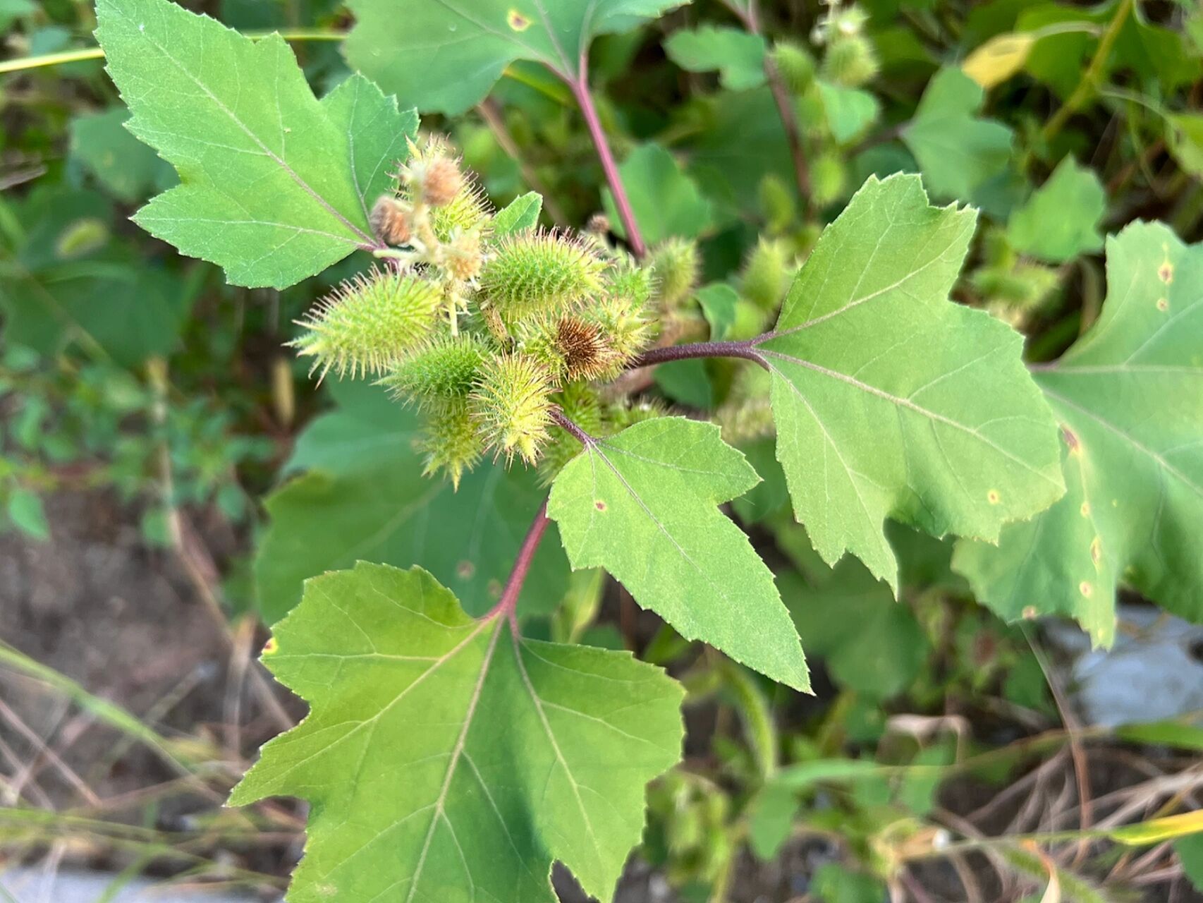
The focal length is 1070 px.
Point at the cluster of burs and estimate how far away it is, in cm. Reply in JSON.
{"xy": [493, 319], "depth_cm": 18.4}
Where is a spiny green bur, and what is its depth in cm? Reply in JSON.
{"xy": [368, 324], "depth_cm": 16.3}
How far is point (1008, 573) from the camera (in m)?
0.22
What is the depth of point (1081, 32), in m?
0.26
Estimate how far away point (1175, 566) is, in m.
0.22
